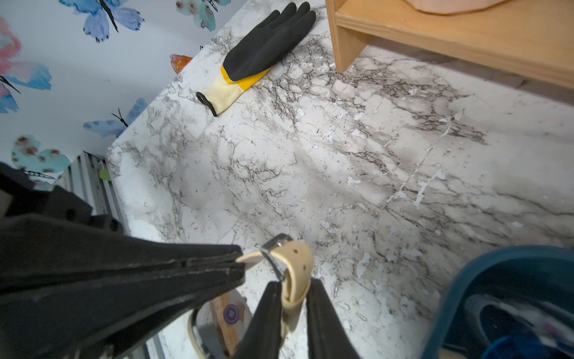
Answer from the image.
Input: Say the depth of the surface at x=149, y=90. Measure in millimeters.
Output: ~515 mm
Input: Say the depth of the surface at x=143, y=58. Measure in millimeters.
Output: ~479 mm
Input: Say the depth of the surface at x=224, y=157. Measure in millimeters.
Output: ~314 mm
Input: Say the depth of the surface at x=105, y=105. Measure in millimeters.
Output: ~476 mm
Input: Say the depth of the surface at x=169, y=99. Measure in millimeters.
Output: ~440 mm
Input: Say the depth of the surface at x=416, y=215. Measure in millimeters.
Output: ~192 mm
